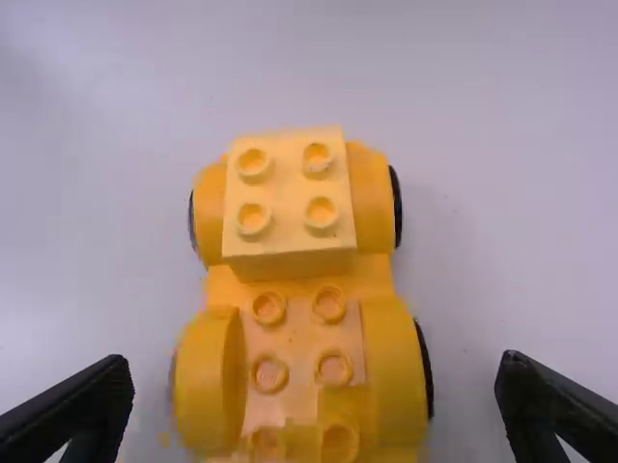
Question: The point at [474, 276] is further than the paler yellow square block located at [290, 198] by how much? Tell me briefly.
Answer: Just about 2.7 cm.

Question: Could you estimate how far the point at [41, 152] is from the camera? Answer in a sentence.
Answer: The depth is 16.1 cm.

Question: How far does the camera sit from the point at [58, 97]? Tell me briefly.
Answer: Estimated at 17.6 cm.

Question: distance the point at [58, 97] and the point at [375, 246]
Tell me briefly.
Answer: Around 16.9 cm.

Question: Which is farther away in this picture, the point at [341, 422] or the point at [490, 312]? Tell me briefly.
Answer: Probably the point at [490, 312].

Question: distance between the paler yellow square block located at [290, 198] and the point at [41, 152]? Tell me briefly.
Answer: About 13.2 cm apart.

